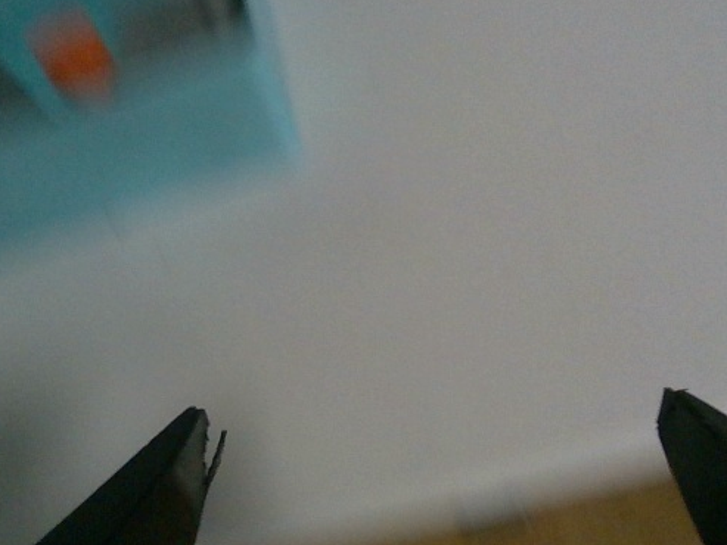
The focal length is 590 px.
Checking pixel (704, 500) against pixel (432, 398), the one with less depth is pixel (704, 500).
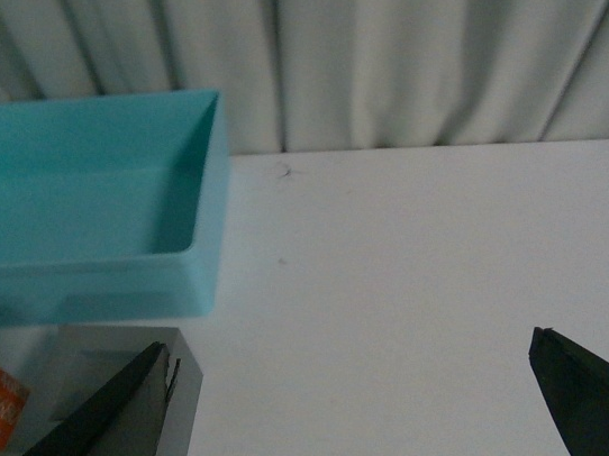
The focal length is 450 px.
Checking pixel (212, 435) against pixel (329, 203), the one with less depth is pixel (212, 435).
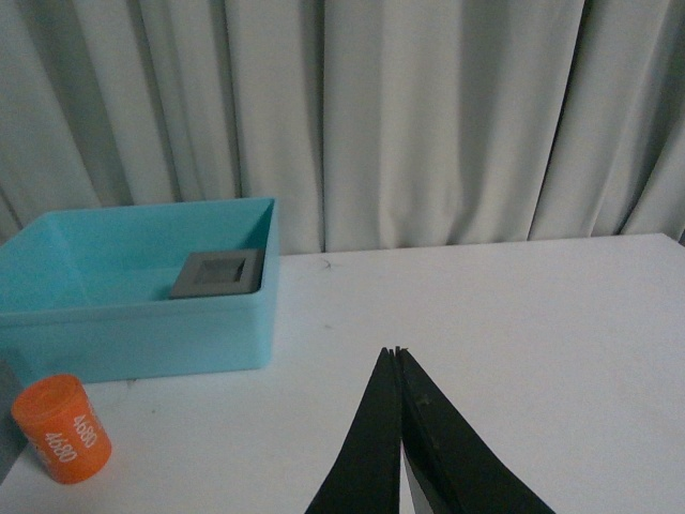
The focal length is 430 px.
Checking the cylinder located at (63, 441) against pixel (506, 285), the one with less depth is the cylinder located at (63, 441).
